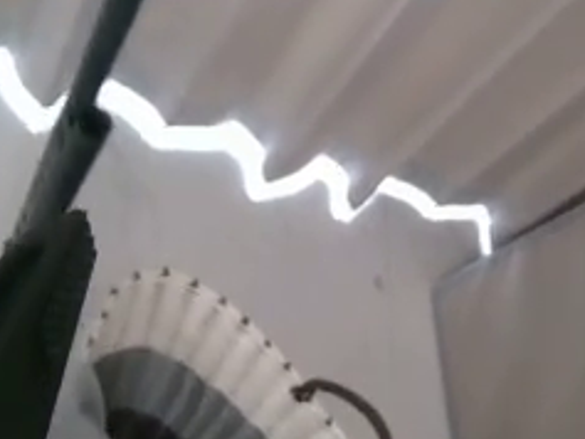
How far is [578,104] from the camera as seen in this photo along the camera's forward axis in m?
1.441

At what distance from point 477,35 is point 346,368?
2.110 feet

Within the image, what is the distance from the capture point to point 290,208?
1.600 meters

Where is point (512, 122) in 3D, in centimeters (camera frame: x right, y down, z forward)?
(41.8, -18.6, 149.8)

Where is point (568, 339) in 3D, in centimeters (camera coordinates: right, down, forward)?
(48.3, 20.8, 135.5)

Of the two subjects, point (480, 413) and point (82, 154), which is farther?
point (480, 413)

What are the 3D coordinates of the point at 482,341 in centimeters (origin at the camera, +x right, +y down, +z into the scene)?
(37.1, 23.7, 152.3)

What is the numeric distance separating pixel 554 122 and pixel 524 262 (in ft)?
0.895

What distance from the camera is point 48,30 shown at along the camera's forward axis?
4.286 feet

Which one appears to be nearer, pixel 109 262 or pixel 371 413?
pixel 371 413

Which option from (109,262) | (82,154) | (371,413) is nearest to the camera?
(82,154)

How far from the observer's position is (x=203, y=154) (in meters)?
1.558

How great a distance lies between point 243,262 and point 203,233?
0.091 meters

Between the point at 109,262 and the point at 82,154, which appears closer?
the point at 82,154

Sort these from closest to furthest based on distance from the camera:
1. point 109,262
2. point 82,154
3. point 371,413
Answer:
point 82,154 → point 371,413 → point 109,262

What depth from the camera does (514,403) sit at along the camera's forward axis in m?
1.409

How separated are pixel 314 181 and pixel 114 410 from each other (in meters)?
0.729

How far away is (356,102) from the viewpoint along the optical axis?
57.83 inches

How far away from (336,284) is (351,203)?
202mm

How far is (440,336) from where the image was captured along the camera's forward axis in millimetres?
1616

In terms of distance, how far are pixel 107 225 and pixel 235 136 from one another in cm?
32.9

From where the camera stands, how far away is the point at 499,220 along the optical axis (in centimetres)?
170.7

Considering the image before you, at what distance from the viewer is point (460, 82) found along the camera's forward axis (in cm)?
141.2
